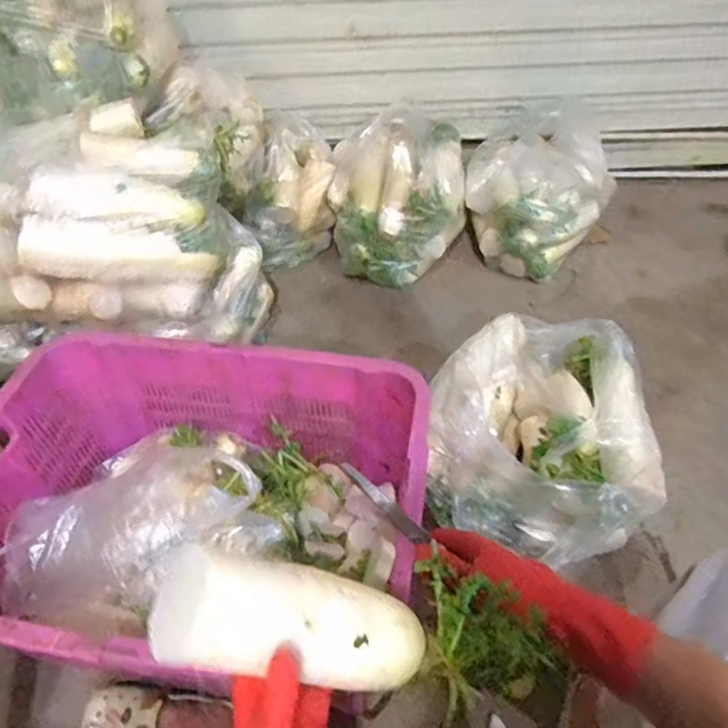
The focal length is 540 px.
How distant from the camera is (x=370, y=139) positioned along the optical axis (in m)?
1.447

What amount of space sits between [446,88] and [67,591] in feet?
5.857

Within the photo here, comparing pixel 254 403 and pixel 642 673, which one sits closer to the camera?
pixel 642 673

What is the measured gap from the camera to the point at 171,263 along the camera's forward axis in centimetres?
98.6

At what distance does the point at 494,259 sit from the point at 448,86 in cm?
71.4

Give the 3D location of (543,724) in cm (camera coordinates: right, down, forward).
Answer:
(27.4, 55.0, 82.9)

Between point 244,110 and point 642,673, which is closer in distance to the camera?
point 642,673

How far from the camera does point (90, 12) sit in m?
1.008

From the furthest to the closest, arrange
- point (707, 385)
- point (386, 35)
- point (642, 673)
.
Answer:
point (386, 35)
point (707, 385)
point (642, 673)

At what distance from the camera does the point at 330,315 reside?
1487 mm

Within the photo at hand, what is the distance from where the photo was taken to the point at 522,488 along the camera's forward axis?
910 millimetres

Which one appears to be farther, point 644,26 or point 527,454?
point 644,26

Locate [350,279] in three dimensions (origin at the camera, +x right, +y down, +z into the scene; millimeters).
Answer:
(-38, -237, 1526)

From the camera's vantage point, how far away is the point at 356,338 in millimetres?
1441

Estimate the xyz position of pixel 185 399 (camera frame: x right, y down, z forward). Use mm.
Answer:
(-332, 65, 1015)

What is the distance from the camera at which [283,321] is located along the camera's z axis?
4.871 ft

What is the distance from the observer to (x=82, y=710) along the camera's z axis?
843mm

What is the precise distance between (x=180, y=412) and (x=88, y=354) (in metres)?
0.191

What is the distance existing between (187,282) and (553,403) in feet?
2.283

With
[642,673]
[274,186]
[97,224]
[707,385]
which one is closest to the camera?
[642,673]

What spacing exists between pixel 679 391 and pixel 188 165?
44.63 inches

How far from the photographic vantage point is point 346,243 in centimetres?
148.9

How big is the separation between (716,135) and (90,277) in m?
1.892
